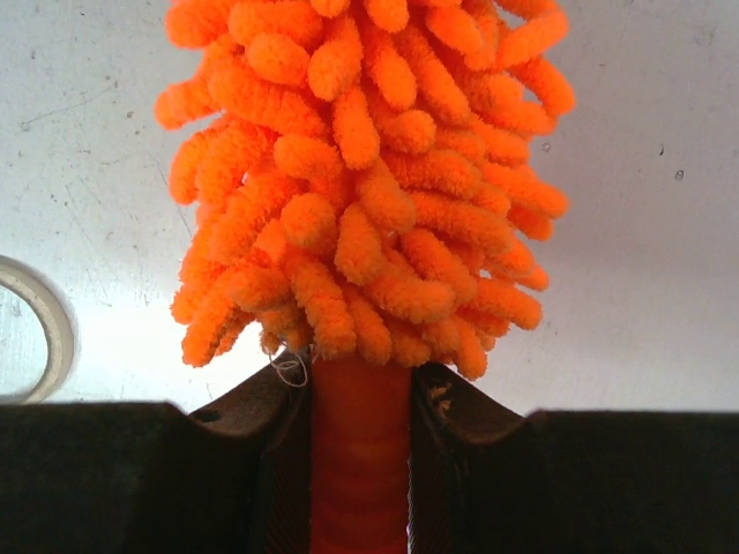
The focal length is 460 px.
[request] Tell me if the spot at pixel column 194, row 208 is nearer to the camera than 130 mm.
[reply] nope
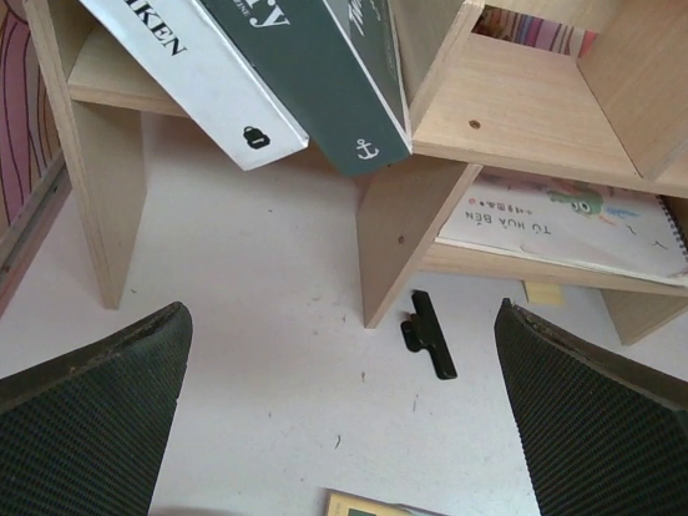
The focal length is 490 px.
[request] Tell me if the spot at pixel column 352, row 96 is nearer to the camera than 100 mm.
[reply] nope
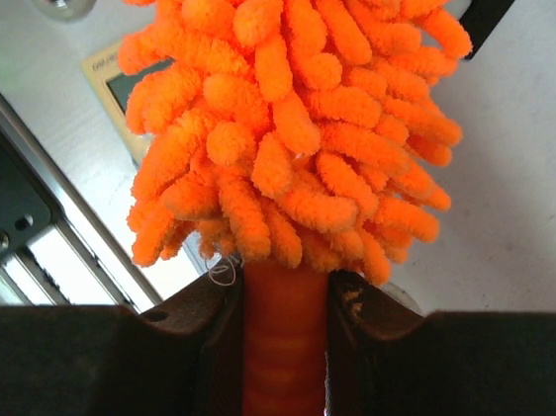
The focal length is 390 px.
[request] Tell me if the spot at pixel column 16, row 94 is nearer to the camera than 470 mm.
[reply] yep
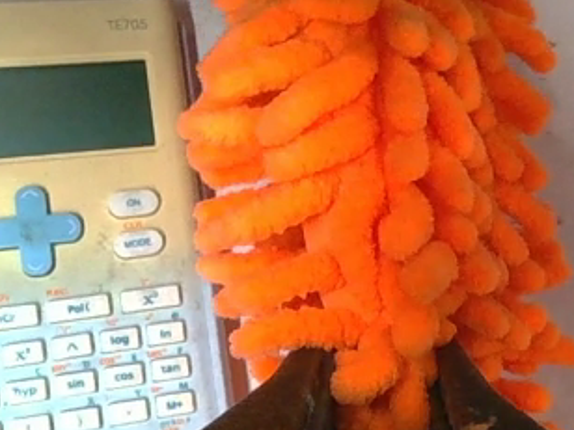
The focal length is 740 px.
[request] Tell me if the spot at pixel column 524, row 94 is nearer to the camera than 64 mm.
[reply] nope
